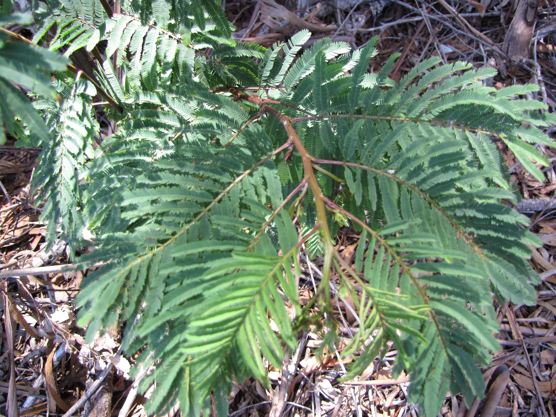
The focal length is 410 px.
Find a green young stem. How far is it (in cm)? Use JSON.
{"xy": [394, 119], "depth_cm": 31.7}
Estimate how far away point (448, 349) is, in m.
0.260
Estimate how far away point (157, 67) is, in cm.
37.1
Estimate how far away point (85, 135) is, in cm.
36.1
